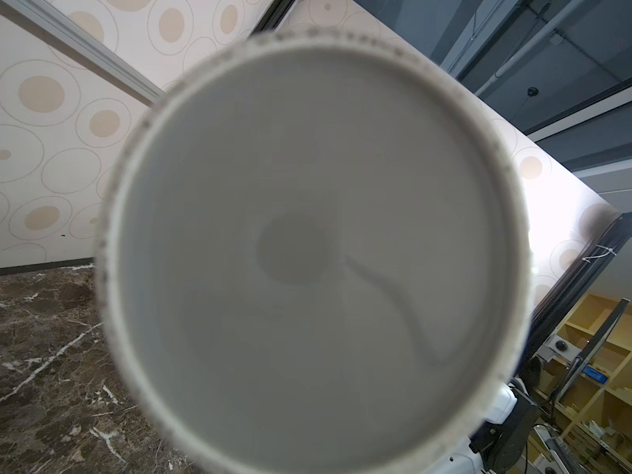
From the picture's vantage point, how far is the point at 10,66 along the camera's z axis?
0.37 m

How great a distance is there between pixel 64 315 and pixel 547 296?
43.74 inches

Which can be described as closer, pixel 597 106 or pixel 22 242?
pixel 22 242

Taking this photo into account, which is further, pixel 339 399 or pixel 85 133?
pixel 85 133

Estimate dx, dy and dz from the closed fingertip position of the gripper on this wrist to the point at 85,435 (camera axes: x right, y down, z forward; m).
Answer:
(-0.337, 0.220, 0.298)

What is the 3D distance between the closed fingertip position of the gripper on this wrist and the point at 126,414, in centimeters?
53.1

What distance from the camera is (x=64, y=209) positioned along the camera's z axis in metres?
0.58

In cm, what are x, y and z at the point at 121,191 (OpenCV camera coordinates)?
(-4.5, -1.0, 6.2)

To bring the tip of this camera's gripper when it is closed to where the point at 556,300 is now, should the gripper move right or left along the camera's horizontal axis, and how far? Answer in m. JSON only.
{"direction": "right", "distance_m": 0.620}

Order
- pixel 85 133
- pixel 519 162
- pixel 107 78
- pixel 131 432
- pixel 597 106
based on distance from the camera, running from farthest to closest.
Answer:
1. pixel 597 106
2. pixel 519 162
3. pixel 85 133
4. pixel 107 78
5. pixel 131 432

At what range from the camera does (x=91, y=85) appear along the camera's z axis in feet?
1.54

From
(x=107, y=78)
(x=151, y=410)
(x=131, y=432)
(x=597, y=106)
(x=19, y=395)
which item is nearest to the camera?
(x=151, y=410)

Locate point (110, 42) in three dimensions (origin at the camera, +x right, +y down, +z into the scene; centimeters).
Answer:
(-34.4, -30.5, 44.9)

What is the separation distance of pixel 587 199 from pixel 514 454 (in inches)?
24.69

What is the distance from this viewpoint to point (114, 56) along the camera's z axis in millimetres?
441

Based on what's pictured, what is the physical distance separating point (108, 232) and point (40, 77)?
554mm

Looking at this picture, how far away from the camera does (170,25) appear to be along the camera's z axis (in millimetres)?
515

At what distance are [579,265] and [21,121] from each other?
3.919 feet

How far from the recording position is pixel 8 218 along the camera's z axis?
0.50 m

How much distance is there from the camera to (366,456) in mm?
62

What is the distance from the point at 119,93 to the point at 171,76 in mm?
115

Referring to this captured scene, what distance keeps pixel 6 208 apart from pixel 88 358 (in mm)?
292

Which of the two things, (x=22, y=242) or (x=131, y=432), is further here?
(x=22, y=242)

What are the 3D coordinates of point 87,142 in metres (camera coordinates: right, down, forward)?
(-0.450, -0.175, 0.530)

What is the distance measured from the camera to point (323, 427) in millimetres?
67

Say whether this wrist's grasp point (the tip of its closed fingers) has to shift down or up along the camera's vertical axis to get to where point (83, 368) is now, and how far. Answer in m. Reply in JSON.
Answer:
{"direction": "down", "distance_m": 0.162}

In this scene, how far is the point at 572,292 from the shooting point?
2.189ft
